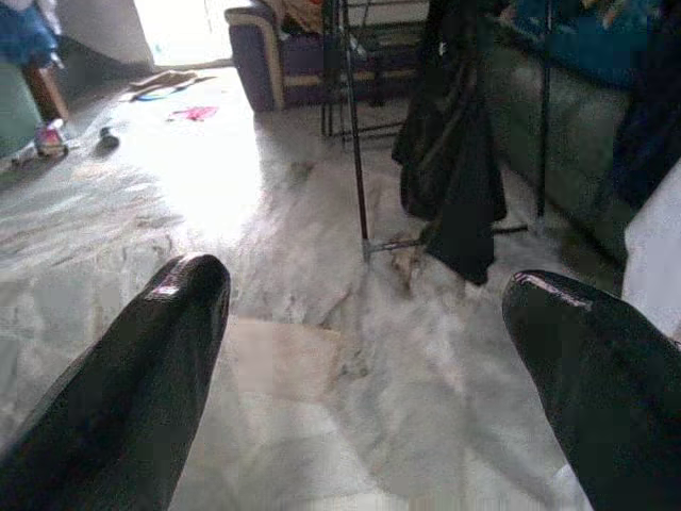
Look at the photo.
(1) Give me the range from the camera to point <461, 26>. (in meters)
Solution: 0.590 meters
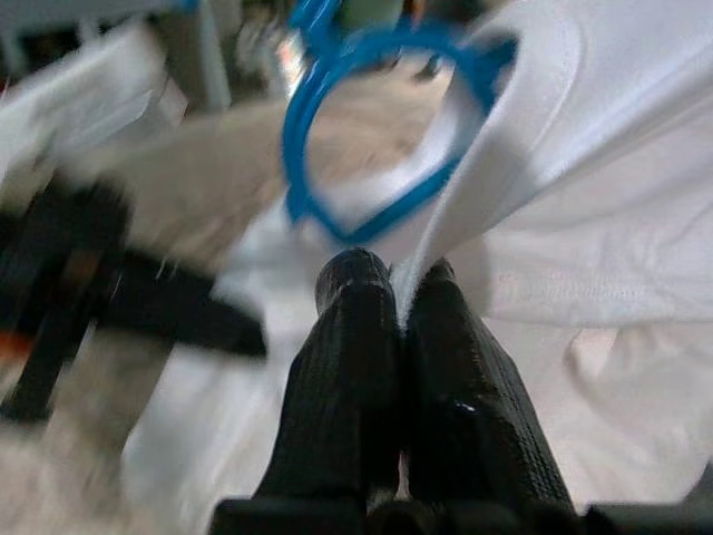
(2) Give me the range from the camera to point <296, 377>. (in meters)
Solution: 0.064 meters
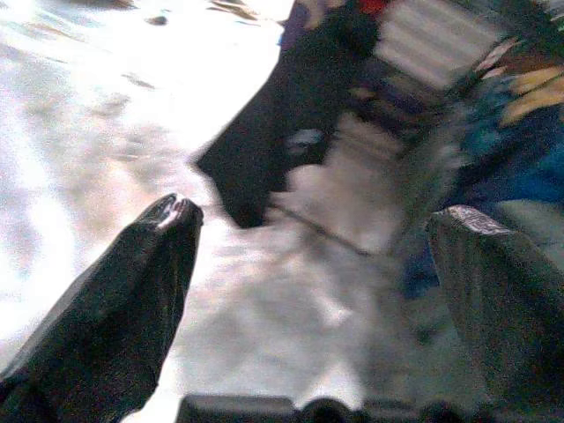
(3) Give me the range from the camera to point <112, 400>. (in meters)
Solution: 0.062 meters
